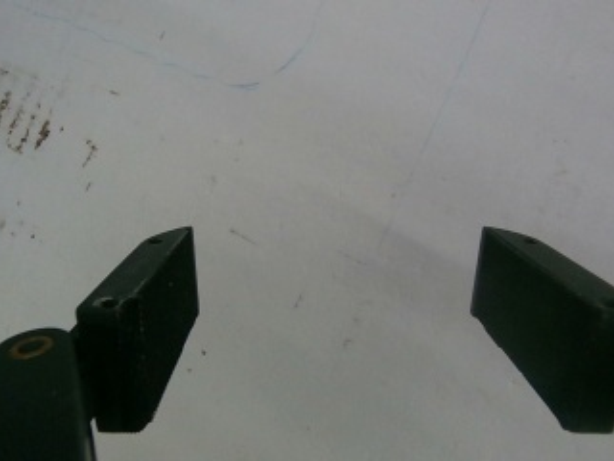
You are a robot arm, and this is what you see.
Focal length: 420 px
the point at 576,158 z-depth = 16.9 cm
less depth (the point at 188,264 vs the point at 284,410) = the point at 188,264
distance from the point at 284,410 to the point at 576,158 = 15.9 cm
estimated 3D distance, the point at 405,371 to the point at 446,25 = 15.1 cm
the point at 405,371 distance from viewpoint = 17.3 cm
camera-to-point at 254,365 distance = 18.6 cm
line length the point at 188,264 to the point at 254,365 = 10.0 cm
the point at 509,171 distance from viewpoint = 17.3 cm
